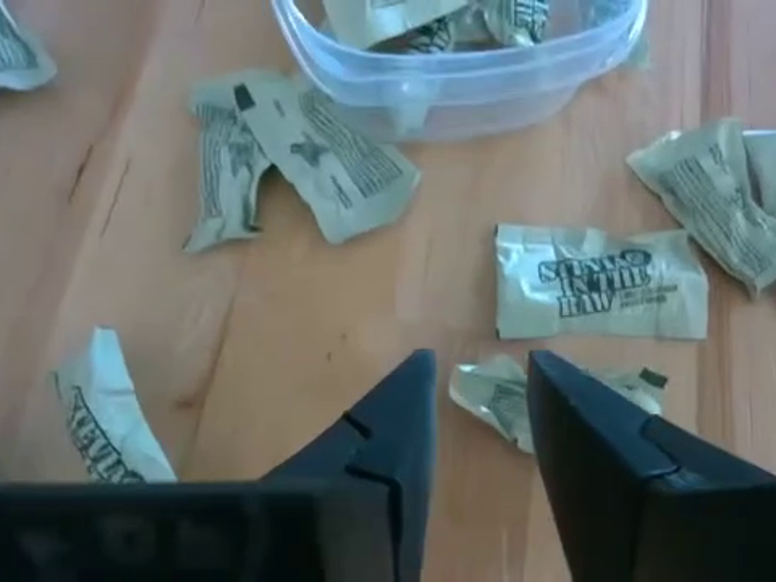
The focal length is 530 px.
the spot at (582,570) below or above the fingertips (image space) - below
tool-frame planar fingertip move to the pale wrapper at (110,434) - 0.090 metres left / 0.021 metres down
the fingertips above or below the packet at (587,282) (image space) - below
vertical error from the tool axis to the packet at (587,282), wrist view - 0.005 metres up
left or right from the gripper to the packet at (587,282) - right
